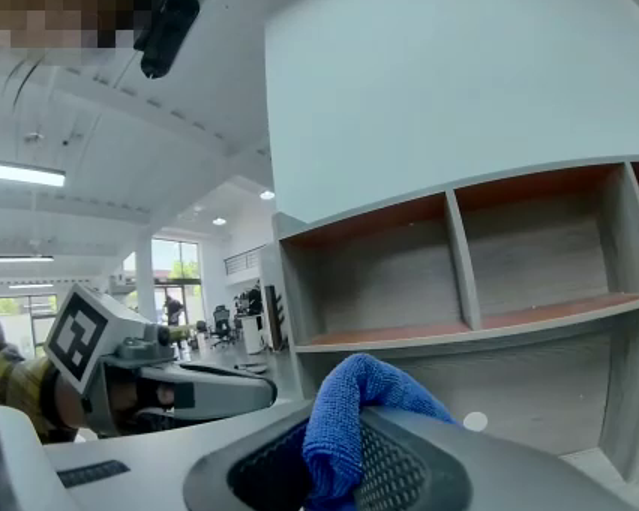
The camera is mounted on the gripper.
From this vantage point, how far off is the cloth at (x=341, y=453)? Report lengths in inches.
2.5in.

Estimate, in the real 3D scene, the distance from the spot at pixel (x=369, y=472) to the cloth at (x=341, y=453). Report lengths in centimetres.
1.6cm.

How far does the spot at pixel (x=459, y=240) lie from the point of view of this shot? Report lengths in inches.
10.8in.

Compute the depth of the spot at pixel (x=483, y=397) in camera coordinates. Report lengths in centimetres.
32.4cm.

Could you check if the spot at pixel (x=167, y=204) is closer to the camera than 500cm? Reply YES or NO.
YES.

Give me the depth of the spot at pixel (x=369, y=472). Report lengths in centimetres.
6.2cm.

